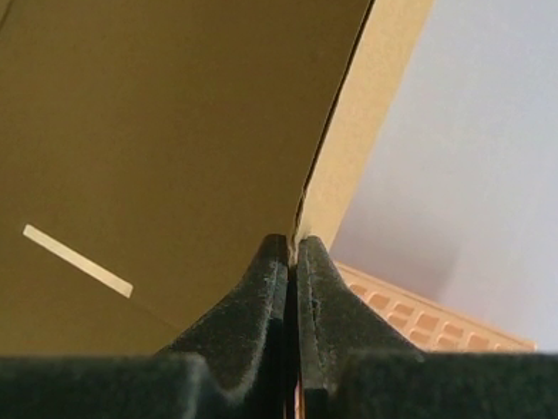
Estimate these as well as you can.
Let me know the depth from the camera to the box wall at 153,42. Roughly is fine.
8 in
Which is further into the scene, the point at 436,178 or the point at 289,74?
the point at 436,178
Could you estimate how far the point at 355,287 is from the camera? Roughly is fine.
20 in
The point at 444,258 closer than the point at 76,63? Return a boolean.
false
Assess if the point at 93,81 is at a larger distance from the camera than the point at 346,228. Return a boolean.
false
